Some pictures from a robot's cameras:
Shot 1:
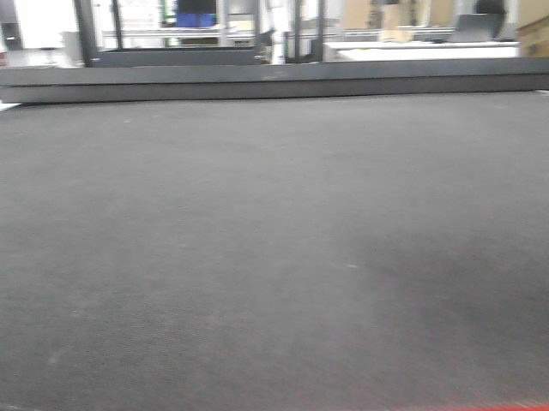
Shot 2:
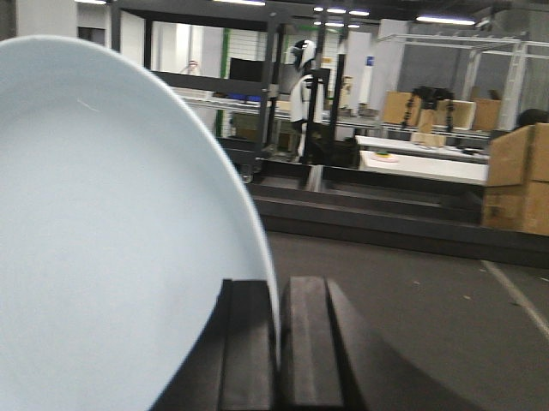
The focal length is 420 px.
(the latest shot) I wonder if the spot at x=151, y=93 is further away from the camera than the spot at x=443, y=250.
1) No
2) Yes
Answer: 1)
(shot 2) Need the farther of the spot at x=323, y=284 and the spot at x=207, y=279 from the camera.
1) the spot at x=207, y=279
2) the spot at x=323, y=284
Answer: 1)
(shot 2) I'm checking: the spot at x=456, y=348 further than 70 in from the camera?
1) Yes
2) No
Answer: 2)
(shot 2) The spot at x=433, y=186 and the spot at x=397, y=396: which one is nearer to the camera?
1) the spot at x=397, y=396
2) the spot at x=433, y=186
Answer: 1)
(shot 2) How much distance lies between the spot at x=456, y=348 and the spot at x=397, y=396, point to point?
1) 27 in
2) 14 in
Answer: 1)
